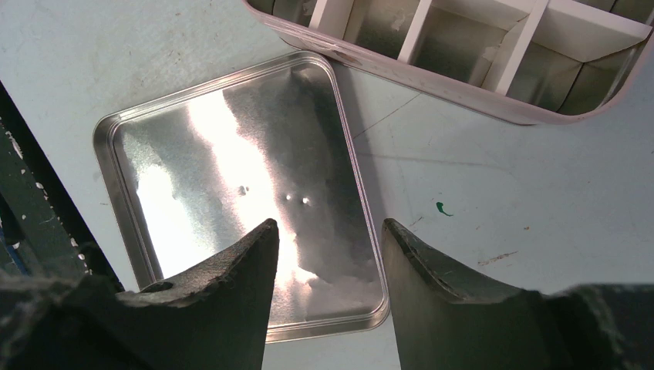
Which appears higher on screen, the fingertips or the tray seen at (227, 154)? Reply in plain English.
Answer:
The tray seen at (227, 154) is higher in the frame.
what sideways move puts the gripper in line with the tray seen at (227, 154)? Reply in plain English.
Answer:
For the tray seen at (227, 154): 71mm to the left.
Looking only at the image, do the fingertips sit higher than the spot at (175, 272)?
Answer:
Yes.
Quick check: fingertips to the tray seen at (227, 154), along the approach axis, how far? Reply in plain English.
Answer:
About 84mm, forward only.
